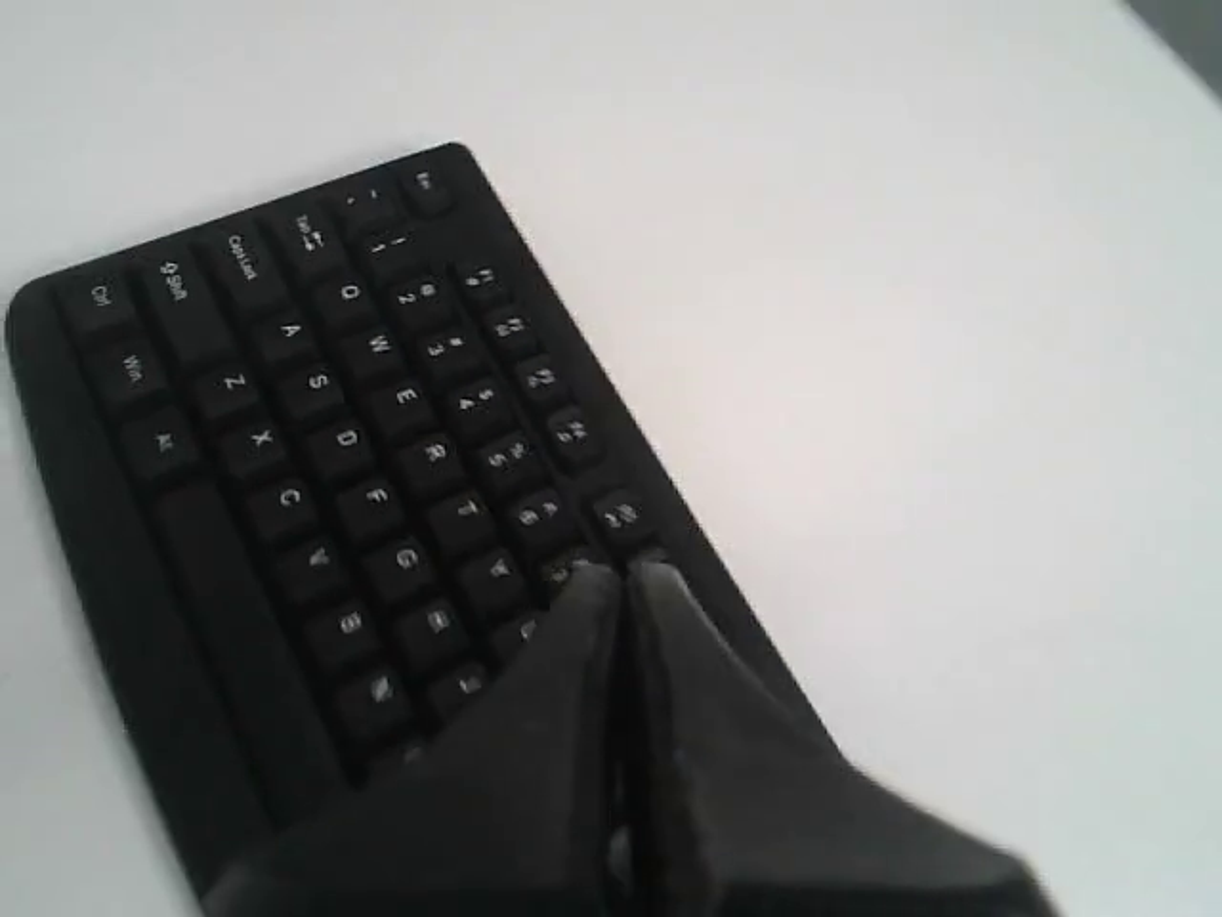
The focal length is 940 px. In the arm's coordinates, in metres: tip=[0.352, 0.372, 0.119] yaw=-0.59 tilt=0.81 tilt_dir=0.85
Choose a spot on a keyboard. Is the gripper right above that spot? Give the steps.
Keyboard: at (337, 444)
Spot straight below the gripper: (527, 776)
Offset right in the picture: about -0.056 m
Offset up in the picture: about 0.079 m
Picture right, in the arm's axes = (cos(yaw), sin(yaw)) = (cos(-0.59), sin(-0.59)) = (0.831, -0.556)
Picture up, in the arm's axes = (-sin(yaw), cos(yaw)) = (0.556, 0.831)
Move = offset right * picture right + offset up * picture up = -0.056 * (0.831, -0.556) + 0.079 * (0.556, 0.831) = (-0.003, 0.097) m
New position = tip + move = (0.352, 0.372) + (-0.003, 0.097) = (0.349, 0.469) m
Distance to move = sqrt((-0.003)^2 + 0.097^2) = 0.097 m
Lined up (within 0.02 m)? 0.097 >= 0.02, so no
